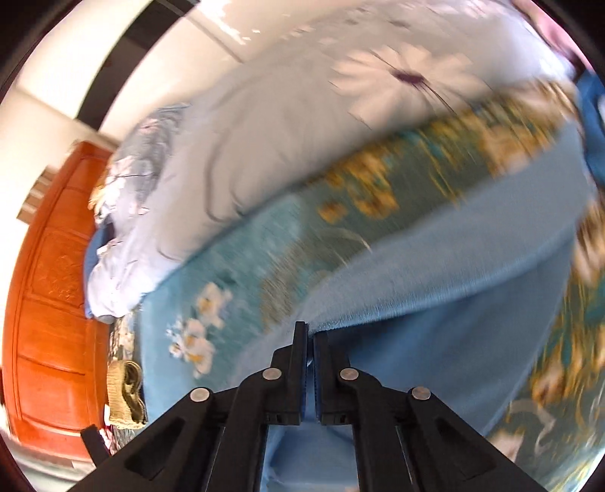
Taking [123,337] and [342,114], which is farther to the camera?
[123,337]

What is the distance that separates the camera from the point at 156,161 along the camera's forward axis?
2.585 feet

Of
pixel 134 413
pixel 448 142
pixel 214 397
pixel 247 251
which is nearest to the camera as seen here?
pixel 214 397

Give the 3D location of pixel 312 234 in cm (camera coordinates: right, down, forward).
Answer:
(0.7, -3.7, 27.0)

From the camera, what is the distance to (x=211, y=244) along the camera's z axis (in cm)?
39.7

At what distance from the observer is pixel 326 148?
25.7cm

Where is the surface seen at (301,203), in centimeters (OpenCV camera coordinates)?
(-0.6, -8.1, 29.5)

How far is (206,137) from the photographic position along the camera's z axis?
45.7 centimetres

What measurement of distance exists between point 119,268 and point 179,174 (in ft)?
1.309

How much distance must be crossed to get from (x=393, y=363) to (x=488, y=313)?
0.290ft

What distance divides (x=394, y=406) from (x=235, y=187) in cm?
33.5

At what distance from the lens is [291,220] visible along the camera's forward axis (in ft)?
0.974

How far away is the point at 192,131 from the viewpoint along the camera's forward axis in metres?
0.694

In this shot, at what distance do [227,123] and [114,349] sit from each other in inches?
35.70

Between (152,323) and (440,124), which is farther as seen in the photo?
(152,323)

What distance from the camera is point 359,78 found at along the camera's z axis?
0.229 meters

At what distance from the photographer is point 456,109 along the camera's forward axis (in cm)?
19.3
